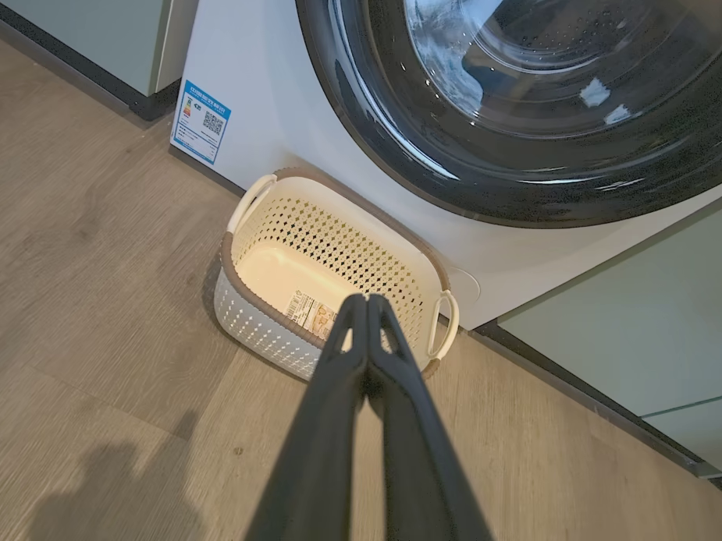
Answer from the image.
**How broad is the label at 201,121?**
About 7.3 centimetres, judging by the image.

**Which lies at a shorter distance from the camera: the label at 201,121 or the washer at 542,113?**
The nearer one is the washer.

